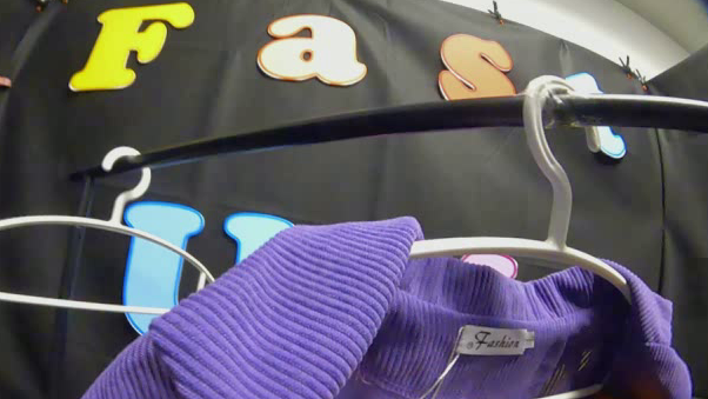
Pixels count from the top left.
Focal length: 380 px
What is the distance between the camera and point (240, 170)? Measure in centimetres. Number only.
68.1

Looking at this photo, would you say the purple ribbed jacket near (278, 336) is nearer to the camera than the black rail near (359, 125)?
yep

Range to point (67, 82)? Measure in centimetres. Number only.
69.4

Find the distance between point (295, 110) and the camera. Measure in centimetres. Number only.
73.6

